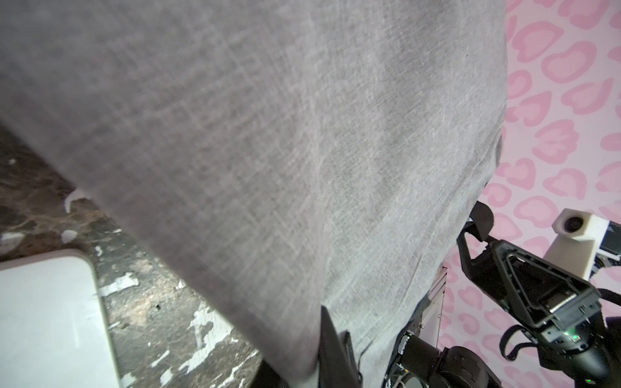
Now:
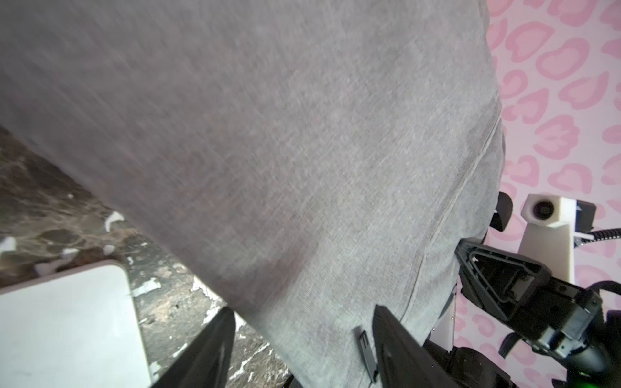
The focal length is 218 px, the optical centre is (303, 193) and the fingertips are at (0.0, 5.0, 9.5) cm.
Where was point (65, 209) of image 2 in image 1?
[6, 180]
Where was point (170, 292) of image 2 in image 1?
[150, 290]
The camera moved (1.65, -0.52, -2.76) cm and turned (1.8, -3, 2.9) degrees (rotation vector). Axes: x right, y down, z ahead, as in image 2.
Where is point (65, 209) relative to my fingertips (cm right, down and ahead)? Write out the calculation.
Match in image 1: (6, 180)
Lens distortion: small
Without the rotation = (6, 180) rotated by (-1.8, 3, -2.9) degrees = (36, 201)
Parallax in x = 36 − 65 = -29 px
Pixels from centre = 36 − 303 = -267 px
Depth = (focal length × move right − pixels from centre × move ahead) / parallax = (218 × 1.65 − (-267) × (-2.76)) / (-29) = (359.7 − 736.92) / (-29) = -377.22 / (-29) = 13.0 cm
Right of the camera = (x − centre x) × depth / focal length = (65 − 303) × 13.0 / 218 = -14.2 cm
Down from the camera = (y − centre y) × depth / focal length = (209 − 193) × 13.0 / 218 = 1.0 cm
Offset = (right, down, depth) − fingertips = (-14.2, 1.0, 13.0) − (0.0, 5.0, 9.5) = (-14.2, -4.0, 3.5) cm
Would closing now pinch that exact spot? no
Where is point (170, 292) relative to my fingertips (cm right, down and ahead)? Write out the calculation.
Match in image 1: (150, 290)
Lens distortion: small, but non-square pixels can throw off triangulation
Depth by eye ≈ 16.8 cm
Right of the camera ≈ -10.3 cm
Down from the camera ≈ 7.2 cm
Offset = (right, down, depth) − fingertips = (-10.3, 7.2, 16.8) − (0.0, 5.0, 9.5) = (-10.3, 2.2, 7.3) cm
Would closing now pinch that exact spot? no
